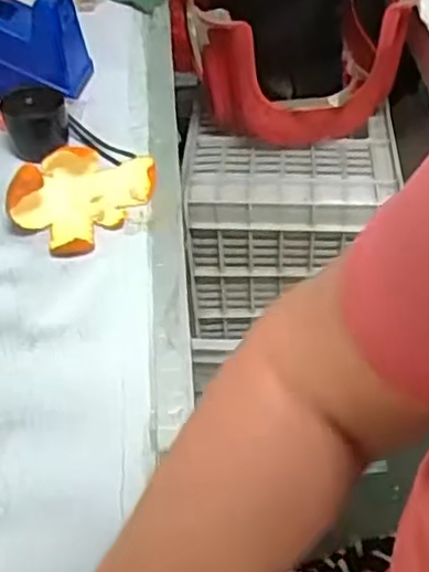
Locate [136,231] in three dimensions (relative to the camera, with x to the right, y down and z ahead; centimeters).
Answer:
(-6.2, -4.4, 60.1)

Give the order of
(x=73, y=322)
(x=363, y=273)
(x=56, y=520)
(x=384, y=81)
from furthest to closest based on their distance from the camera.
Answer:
(x=384, y=81)
(x=73, y=322)
(x=56, y=520)
(x=363, y=273)

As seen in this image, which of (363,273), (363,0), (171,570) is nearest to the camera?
(363,273)

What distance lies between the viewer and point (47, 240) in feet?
1.938

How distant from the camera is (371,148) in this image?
0.920 m

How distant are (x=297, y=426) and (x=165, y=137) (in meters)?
0.425

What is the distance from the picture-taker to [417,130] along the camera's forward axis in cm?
118.9

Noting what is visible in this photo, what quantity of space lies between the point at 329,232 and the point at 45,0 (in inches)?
15.90

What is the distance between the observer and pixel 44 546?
0.419 metres

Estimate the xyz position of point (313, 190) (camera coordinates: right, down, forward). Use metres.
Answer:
(0.120, -0.114, 0.871)

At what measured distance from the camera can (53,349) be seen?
0.520 m

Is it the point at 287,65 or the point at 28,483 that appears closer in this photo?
the point at 28,483

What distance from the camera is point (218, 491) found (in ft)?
1.087

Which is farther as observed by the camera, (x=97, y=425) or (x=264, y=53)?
(x=264, y=53)

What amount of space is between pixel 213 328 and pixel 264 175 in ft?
0.784

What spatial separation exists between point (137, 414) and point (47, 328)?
101 millimetres

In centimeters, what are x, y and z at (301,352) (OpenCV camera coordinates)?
(3.8, 2.9, 31.5)

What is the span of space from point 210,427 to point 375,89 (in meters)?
0.663

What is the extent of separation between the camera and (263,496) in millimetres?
332

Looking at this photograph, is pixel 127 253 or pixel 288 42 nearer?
pixel 127 253

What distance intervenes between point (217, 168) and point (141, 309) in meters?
0.415

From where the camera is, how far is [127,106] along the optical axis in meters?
0.753

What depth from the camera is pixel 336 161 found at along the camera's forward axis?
2.993 feet
